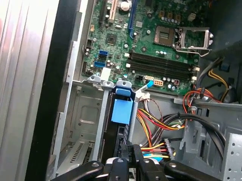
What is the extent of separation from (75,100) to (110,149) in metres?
0.173

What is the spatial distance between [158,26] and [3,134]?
0.397 metres

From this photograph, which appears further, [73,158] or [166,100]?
[166,100]

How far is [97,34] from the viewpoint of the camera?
310 mm

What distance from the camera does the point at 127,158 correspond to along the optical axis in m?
0.123

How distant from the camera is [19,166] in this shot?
1.011ft

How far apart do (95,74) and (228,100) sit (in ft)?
0.994

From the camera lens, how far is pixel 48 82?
5.83 inches

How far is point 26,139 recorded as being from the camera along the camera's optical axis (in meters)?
0.311

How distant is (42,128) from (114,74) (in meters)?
0.190

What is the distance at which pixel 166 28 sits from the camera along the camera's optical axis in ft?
1.053

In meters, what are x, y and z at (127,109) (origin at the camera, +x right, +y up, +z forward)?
(0.007, -0.019, 0.172)

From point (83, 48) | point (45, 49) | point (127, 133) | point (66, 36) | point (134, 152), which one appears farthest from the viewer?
point (45, 49)

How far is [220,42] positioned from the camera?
0.919ft

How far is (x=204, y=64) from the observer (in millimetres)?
339

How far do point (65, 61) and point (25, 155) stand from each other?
10.63 inches

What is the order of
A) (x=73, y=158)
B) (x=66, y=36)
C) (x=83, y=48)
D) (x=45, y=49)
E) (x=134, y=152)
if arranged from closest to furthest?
(x=134, y=152) < (x=66, y=36) < (x=73, y=158) < (x=83, y=48) < (x=45, y=49)

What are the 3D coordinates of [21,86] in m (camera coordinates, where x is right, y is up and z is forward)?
(-0.209, 0.012, 0.312)

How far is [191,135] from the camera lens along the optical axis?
0.281m

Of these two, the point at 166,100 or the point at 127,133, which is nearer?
the point at 127,133

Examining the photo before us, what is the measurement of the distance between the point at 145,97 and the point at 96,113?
10.9 centimetres

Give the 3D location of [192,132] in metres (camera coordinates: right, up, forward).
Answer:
(0.134, -0.076, 0.281)

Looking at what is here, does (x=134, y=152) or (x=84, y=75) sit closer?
(x=134, y=152)
